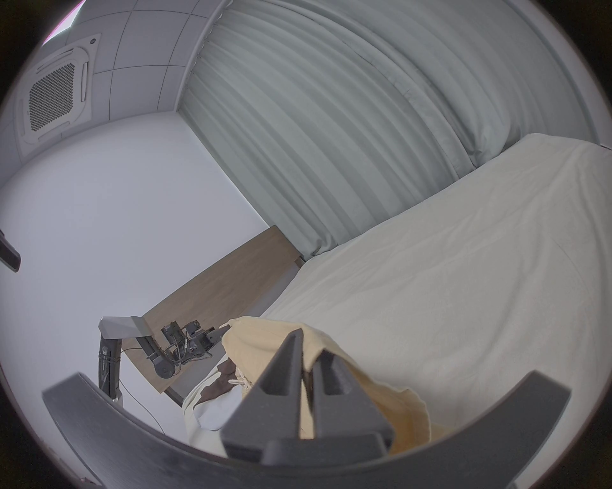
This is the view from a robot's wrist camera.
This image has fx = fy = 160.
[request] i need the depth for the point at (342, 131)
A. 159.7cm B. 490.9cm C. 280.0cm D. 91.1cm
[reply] D.
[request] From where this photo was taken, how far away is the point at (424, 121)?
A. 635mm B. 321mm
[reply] A.
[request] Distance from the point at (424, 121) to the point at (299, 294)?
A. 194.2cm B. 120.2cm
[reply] B.
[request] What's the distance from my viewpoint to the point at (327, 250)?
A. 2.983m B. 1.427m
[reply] B.
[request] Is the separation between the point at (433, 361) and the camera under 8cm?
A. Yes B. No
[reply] B.
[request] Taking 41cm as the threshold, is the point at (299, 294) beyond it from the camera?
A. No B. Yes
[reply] B.
